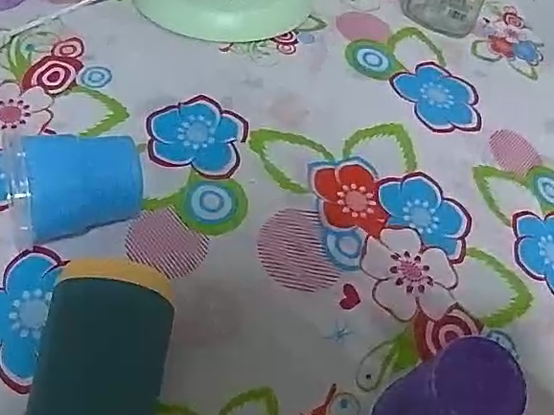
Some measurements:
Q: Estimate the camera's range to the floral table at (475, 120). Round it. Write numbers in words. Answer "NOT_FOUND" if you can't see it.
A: eighteen inches
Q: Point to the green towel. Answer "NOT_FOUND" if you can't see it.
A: NOT_FOUND
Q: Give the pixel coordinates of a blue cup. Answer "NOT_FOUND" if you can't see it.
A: (79, 187)
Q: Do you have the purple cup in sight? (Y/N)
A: Y
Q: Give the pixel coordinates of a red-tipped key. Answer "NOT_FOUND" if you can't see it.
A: NOT_FOUND
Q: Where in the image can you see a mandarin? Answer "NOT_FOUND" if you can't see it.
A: NOT_FOUND
